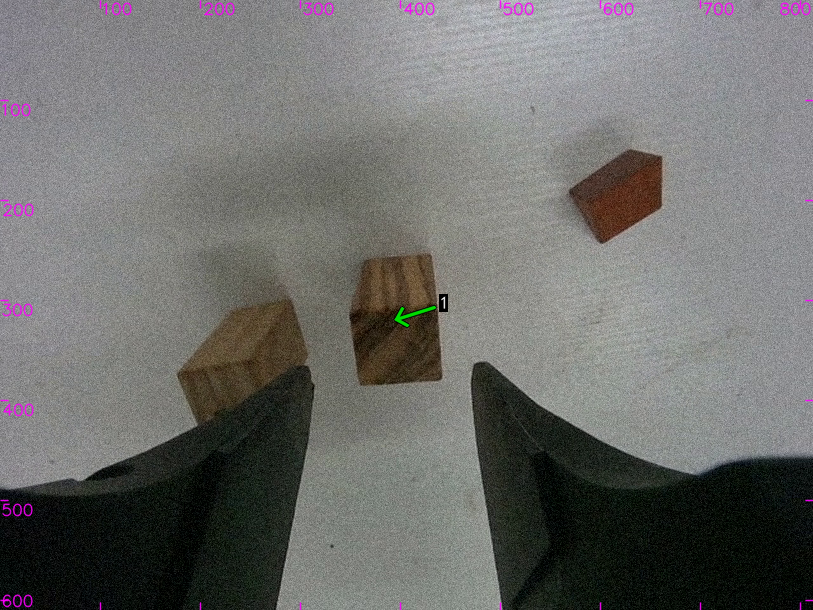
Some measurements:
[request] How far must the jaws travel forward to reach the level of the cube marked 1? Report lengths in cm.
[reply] 2.5
